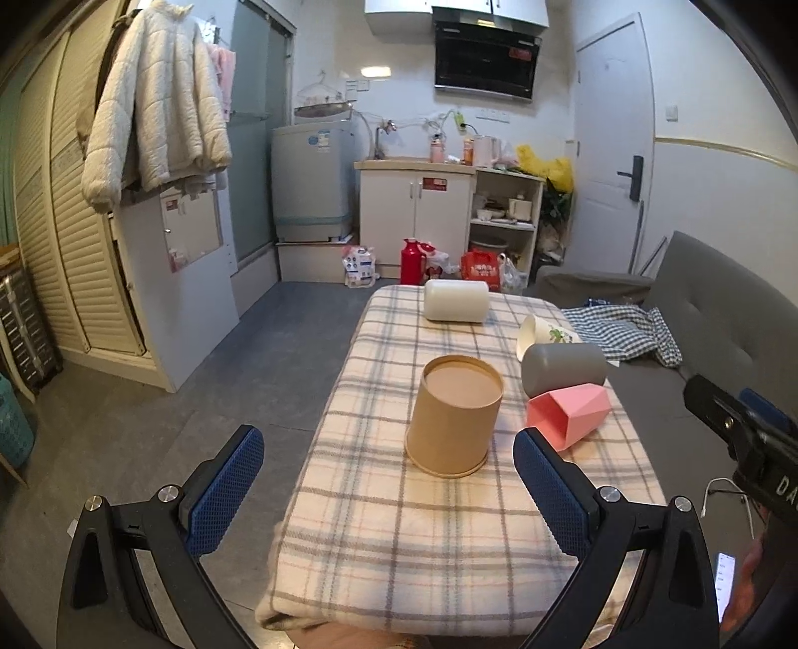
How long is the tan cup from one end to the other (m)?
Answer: approx. 0.116 meters
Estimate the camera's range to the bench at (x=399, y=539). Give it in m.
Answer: approx. 0.210 meters
